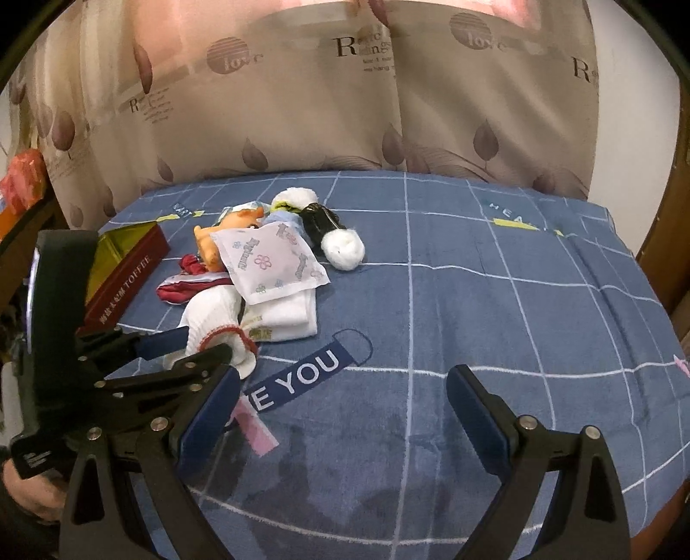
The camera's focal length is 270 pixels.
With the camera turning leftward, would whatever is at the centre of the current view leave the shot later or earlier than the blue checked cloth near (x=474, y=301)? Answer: later
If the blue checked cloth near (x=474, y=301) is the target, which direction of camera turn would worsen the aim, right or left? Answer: left
